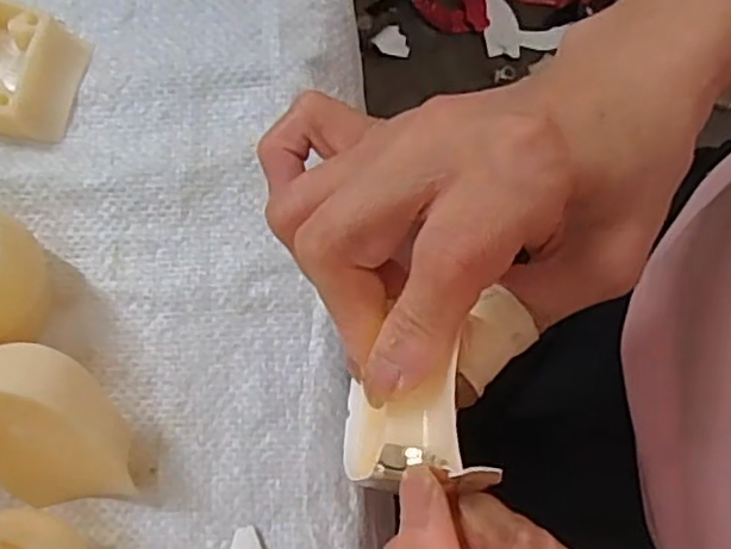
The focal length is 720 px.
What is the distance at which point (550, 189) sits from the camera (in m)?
0.17

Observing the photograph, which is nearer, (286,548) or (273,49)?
(286,548)

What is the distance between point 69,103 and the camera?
0.28 metres

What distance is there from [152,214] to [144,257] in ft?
0.06

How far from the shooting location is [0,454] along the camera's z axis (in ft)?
0.72

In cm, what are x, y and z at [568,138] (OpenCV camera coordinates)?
(4.6, -3.1, 17.4)

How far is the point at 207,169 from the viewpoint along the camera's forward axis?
276 mm

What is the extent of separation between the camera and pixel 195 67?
286 millimetres

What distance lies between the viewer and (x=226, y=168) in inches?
10.90

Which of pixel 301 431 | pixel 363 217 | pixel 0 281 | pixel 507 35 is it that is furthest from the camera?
pixel 507 35

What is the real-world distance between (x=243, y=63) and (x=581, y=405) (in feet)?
0.65

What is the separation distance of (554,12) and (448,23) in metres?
0.16

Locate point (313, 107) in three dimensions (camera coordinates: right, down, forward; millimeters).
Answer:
(-16, -49, 217)

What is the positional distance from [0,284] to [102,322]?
0.04 metres

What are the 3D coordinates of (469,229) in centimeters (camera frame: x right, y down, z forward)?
(2.2, -0.9, 15.7)

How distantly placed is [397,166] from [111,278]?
13.5 centimetres

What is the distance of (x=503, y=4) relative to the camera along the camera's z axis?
1.12m

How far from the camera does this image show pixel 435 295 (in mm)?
158

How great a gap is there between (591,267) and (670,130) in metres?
0.04

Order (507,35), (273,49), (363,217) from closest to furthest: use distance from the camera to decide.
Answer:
(363,217)
(273,49)
(507,35)

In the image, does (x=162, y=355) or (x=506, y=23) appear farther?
(x=506, y=23)

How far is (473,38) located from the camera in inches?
43.11

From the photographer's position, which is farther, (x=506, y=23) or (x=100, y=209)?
(x=506, y=23)
